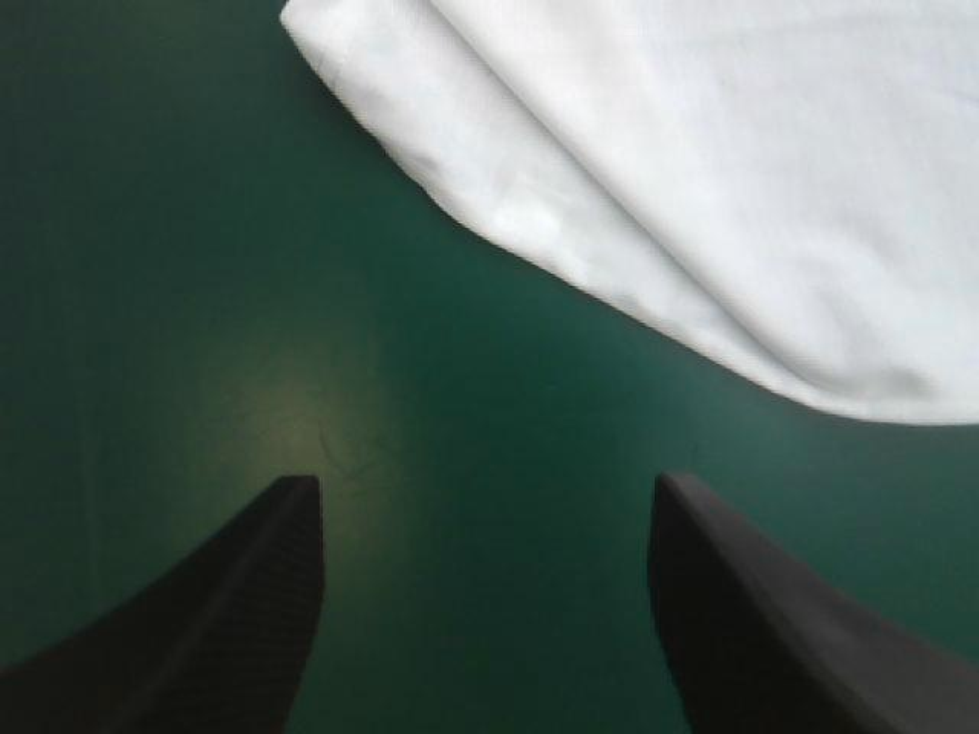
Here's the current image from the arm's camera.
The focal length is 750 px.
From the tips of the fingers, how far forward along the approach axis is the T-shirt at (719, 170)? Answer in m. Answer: 0.132 m.
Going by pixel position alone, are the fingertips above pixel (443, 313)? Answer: No.
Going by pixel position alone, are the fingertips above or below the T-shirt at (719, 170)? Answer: Below.
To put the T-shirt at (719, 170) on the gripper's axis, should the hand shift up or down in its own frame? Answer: Up.
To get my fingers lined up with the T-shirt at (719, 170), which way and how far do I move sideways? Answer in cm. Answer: Right 7.2 cm.
